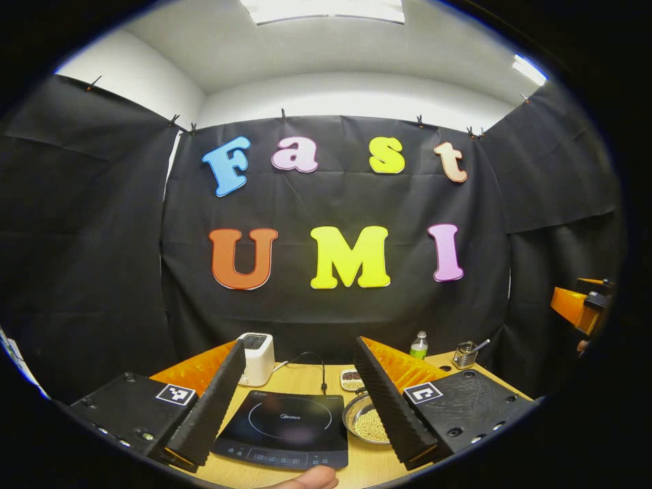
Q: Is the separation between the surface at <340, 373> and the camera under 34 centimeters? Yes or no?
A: no
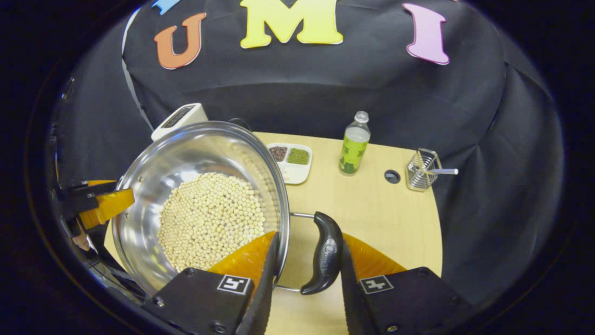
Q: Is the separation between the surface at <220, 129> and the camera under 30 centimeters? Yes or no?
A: yes
